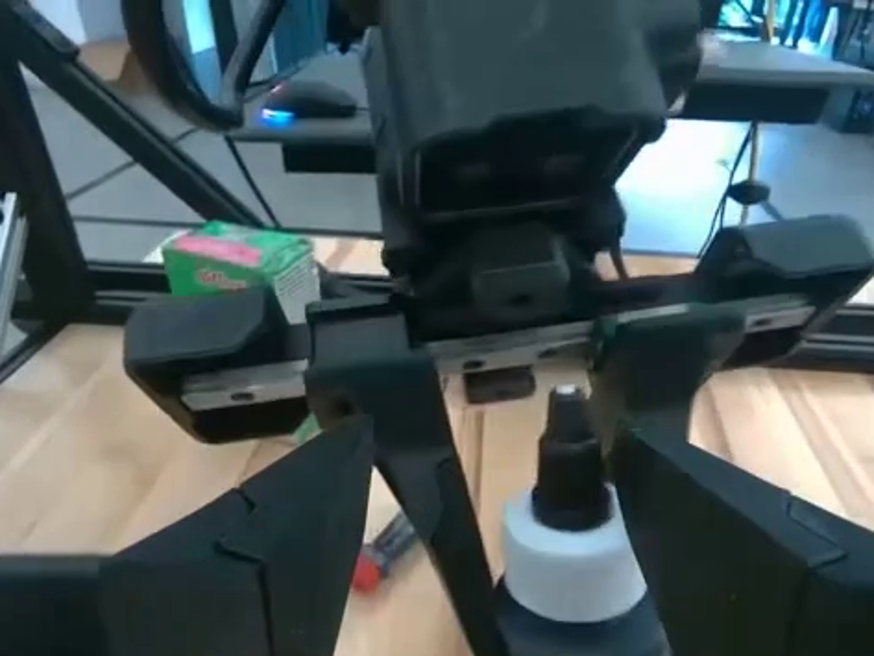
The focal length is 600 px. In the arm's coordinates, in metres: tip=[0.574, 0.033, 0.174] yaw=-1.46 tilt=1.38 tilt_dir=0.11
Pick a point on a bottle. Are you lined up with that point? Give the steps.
Bottle: pixel (573, 603)
Spot straight below the gripper: (491, 578)
Error right in the image ≈ 0.019 m
Error up in the image ≈ 0.000 m
Image right, in the arm's axes = (cos(yaw), sin(yaw)) = (cos(-1.46), sin(-1.46)) = (0.111, -0.994)
Image up, in the arm's axes = (-sin(yaw), cos(yaw)) = (0.994, 0.111)
Move = error right * image right + error up * image up = 0.019 * (0.111, -0.994) + 0.000 * (0.994, 0.111) = (0.002, -0.019) m
Target = tip + move = (0.574, 0.033) + (0.002, -0.019) = (0.576, 0.014) m
Distance to move = sqrt(0.002^2 + (-0.019)^2) = 0.019 m
Lined up (within 0.02 m)? 0.019 < 0.02, so yes
